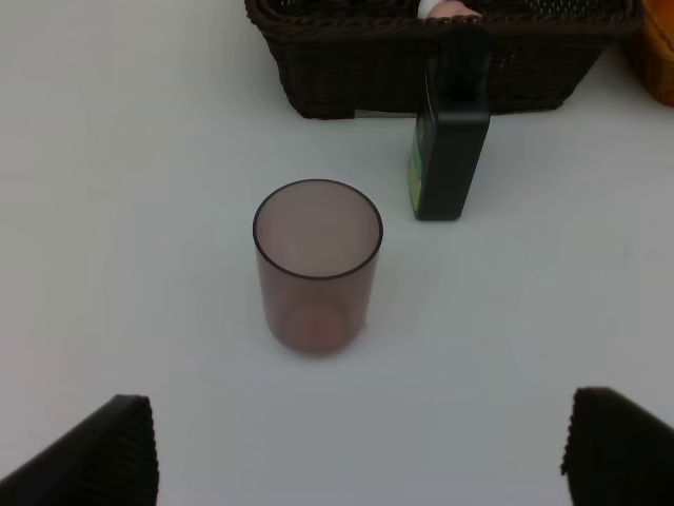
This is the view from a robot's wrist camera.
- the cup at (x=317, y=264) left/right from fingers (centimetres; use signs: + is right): -1.8
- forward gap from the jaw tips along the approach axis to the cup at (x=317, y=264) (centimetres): 27.4
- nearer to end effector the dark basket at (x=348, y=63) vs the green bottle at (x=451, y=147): green bottle
